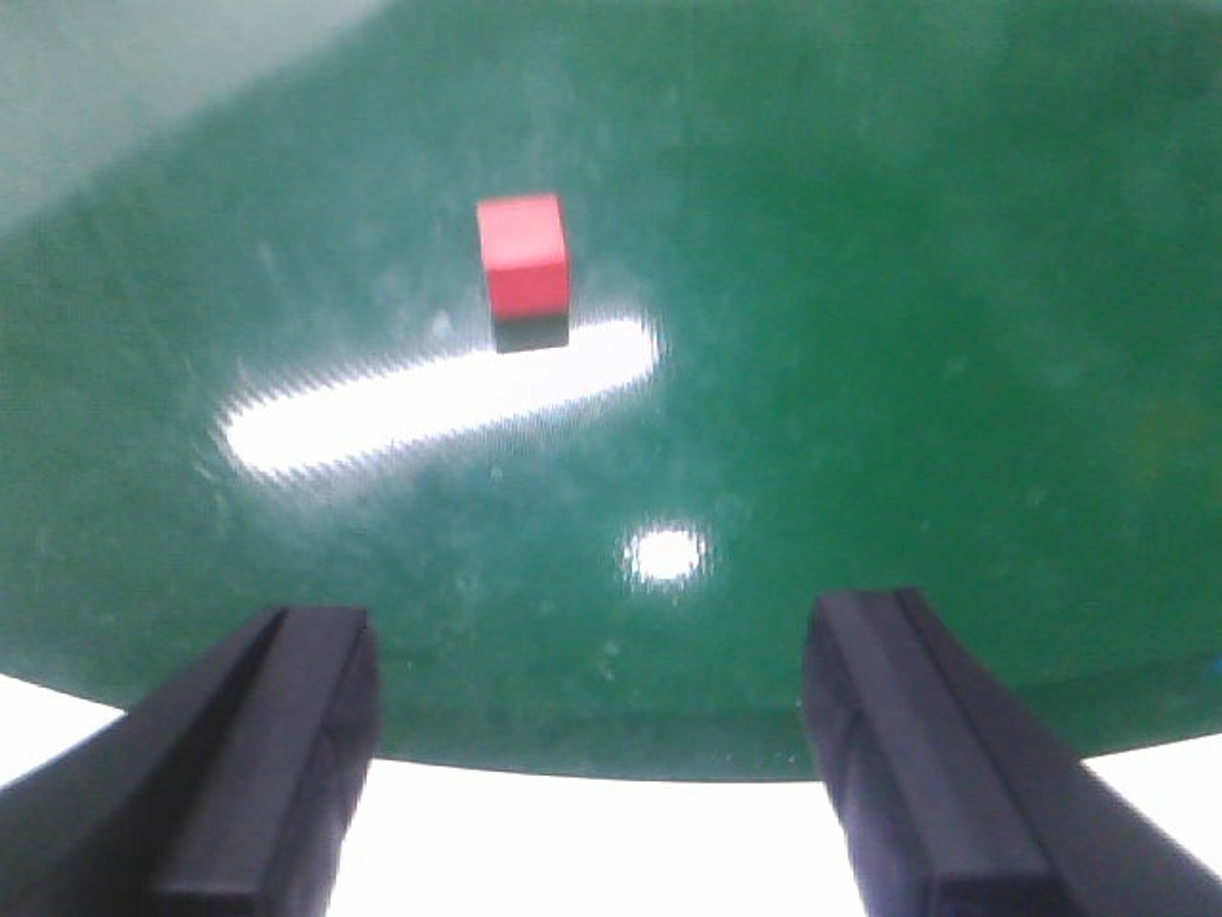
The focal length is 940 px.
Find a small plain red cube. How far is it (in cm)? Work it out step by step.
Location: (524, 249)
Edges: (518, 198), (531, 317)
Size in the image = √((531 − 518)² + (317 − 198)²) = 120 px
Real size ≈ 5.2 cm
Depth = focal length × real size ÷ size in the image = 940 × 5.2 ÷ 120 = 40.7 cm
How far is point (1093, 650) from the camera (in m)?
0.33
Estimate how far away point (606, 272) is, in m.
0.43
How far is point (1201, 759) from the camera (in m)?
0.28
